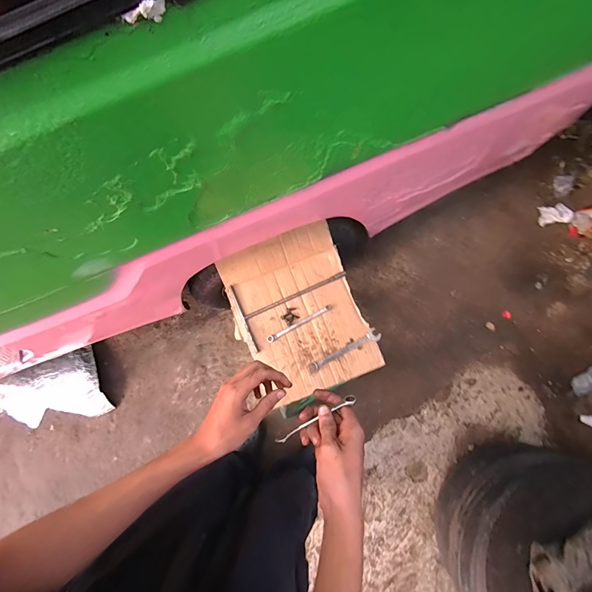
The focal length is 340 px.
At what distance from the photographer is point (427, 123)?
61.7cm

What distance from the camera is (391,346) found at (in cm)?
133.2

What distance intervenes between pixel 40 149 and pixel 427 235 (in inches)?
51.31

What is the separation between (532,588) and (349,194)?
0.867m

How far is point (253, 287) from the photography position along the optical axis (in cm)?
92.6

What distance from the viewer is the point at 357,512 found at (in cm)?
37.0

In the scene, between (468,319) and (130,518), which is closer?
(130,518)

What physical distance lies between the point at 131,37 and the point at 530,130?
2.746 feet

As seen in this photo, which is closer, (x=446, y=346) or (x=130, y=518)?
(x=130, y=518)

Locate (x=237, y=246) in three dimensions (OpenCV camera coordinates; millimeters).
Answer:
(-130, -111, 770)

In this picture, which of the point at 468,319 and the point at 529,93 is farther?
the point at 468,319

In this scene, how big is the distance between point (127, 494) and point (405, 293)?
1.177m

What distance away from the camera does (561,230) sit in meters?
1.382

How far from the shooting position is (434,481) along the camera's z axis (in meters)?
1.210

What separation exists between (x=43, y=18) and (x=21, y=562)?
49.4cm

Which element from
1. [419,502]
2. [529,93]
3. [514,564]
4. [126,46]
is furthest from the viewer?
[419,502]

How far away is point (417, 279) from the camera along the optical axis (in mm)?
1363

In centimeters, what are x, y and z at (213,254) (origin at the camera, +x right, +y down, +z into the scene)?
(-18.1, -9.1, 75.8)

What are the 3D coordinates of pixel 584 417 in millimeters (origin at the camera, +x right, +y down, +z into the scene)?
(1014, 426, 1206)

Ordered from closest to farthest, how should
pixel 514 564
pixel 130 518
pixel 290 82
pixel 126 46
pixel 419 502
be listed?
1. pixel 126 46
2. pixel 130 518
3. pixel 290 82
4. pixel 514 564
5. pixel 419 502

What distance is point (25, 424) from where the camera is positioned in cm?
127.0

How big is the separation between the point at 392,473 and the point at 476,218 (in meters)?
1.054

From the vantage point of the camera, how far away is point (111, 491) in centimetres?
38.3
